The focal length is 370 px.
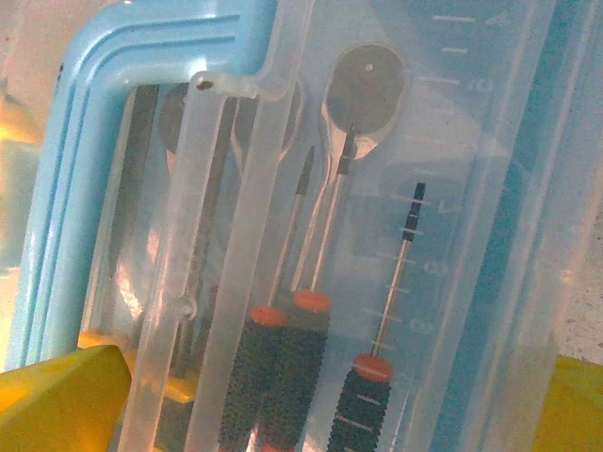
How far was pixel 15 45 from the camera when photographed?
25.3 cm

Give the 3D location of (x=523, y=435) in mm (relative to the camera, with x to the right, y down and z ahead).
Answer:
(49, 46, 81)

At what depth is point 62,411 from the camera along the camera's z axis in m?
0.071

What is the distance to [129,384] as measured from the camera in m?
0.095

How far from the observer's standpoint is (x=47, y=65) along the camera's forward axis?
0.243 metres

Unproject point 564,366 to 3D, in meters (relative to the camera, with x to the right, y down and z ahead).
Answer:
(0.055, 0.029, 0.077)

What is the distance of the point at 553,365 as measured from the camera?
75 mm

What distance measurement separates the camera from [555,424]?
0.235 feet

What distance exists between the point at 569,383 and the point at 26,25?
13.52 inches

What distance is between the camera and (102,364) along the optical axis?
8.4 cm

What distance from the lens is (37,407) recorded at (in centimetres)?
6.5

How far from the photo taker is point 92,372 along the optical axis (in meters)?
0.081

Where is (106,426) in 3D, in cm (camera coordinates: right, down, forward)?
(-4.6, 4.6, 8.6)
